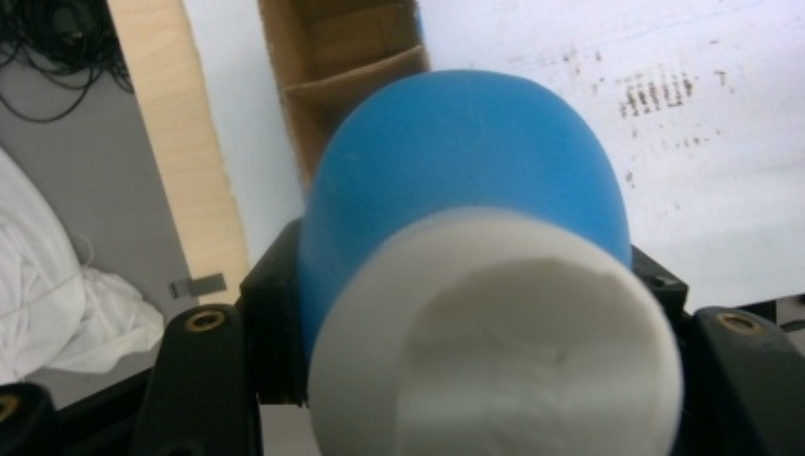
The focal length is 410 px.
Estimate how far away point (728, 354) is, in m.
0.072
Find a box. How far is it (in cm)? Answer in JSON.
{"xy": [344, 42], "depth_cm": 41.8}
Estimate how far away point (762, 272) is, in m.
0.434
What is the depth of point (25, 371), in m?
1.163
